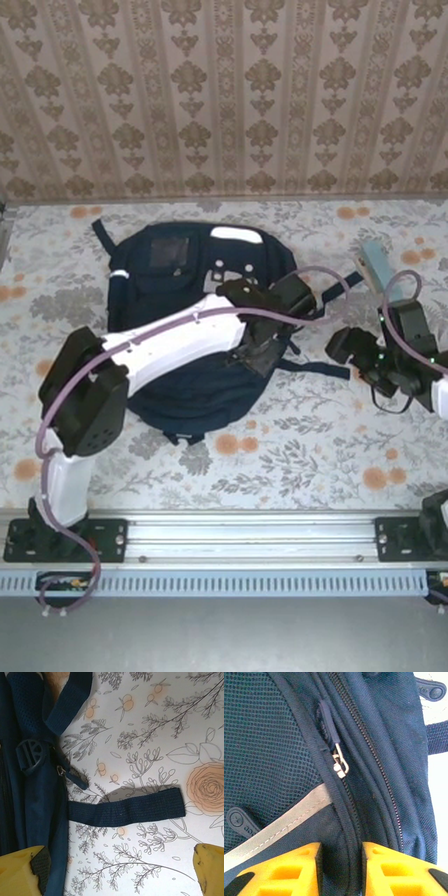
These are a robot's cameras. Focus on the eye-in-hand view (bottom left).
hmm, the plastic buckle at pixel x=31, y=755... left of my hand or right?
[A] right
[B] left
B

What is the lateral distance, with direction, from the gripper tips to the loose navy strap at pixel x=127, y=808?
right by 0.007 meters

Going 0.1 meters along the direction the fingers point: short of the loose navy strap at pixel x=127, y=808 still?
[A] No
[B] Yes
A

Measure how far the plastic buckle at pixel x=31, y=755 sits above or below the gripper's centerline in the wrist view.
[A] up by 0.021 meters
[B] down by 0.021 meters
A

